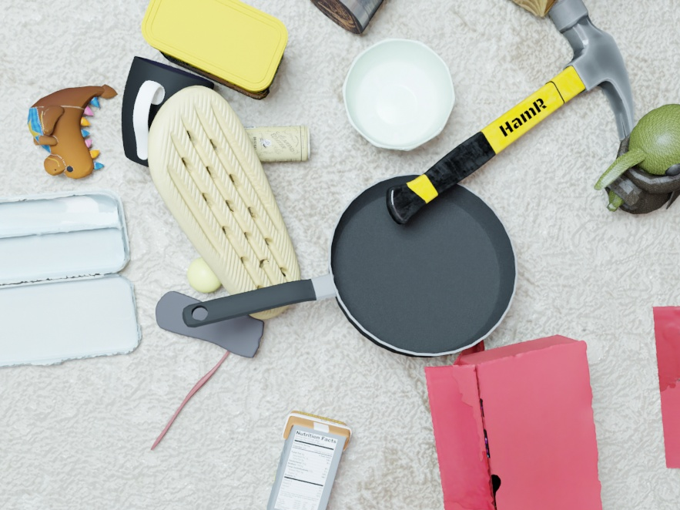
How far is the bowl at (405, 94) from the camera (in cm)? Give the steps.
Opposite edges: (342, 94), (454, 94)
Real size across the line of sight ≈ 12.1 cm
Size in the image = 454 − 342 = 112 px
Focal length ≈ 710 px
Distance from the camera = focal length × real size ÷ size in the image = 710 × 12.1 ÷ 112 = 76.7 cm
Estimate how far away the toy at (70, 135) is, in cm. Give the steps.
Opposite edges: (74, 87), (74, 179)
Real size across the line of sight ≈ 9.7 cm
Size in the image = 179 − 87 = 92 px
Distance from the camera = focal length × real size ÷ size in the image = 710 × 9.7 ÷ 92 = 74.9 cm
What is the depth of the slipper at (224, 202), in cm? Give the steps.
Opposite edges: (174, 94), (255, 289)
Real size across the line of sight ≈ 22.1 cm
Size in the image = √((255 − 174)² + (289 − 94)²) = 211 px
Distance from the camera = focal length × real size ÷ size in the image = 710 × 22.1 ÷ 211 = 74.4 cm
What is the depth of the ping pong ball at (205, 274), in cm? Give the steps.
Opposite edges: (191, 261), (215, 291)
Real size across the line of sight ≈ 4.2 cm
Size in the image = √((215 − 191)² + (291 − 261)²) = 38 px
Distance from the camera = focal length × real size ÷ size in the image = 710 × 4.2 ÷ 38 = 78.5 cm
